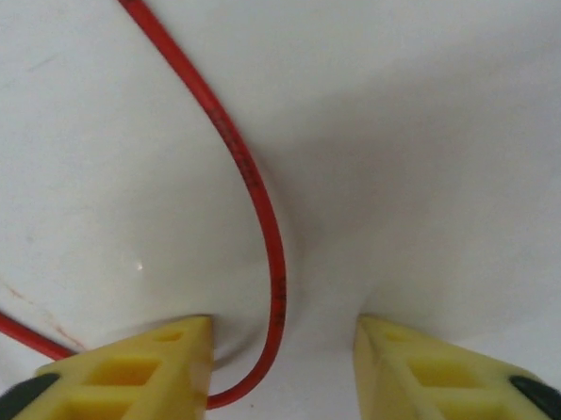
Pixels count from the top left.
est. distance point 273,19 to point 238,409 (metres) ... 0.099
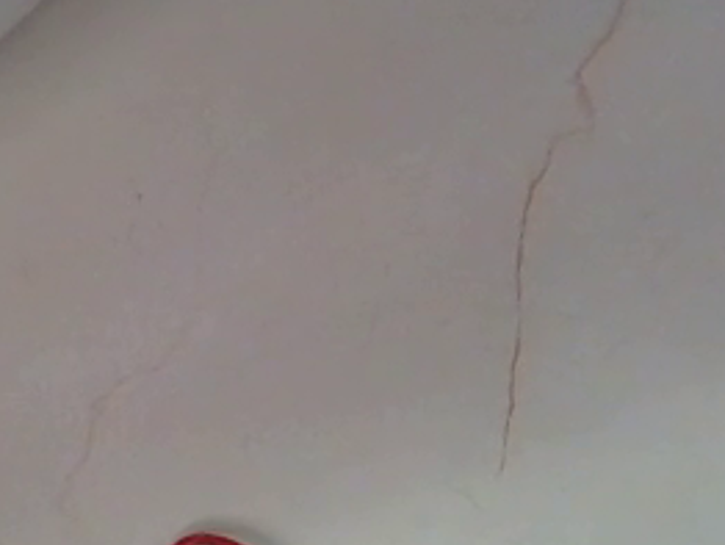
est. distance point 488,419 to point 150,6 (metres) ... 0.132
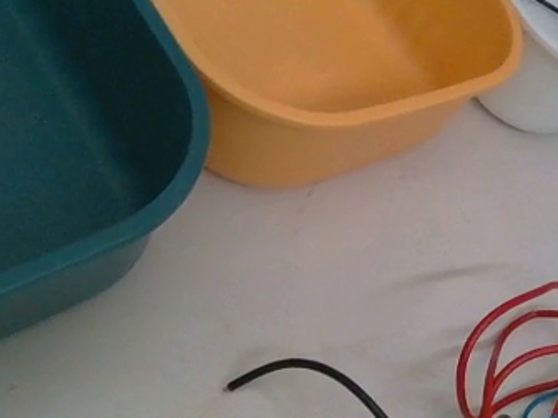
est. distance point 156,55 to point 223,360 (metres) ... 0.107
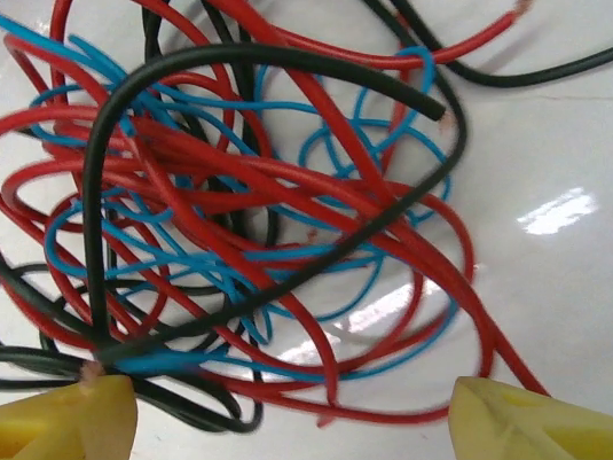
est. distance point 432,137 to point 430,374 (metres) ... 0.077
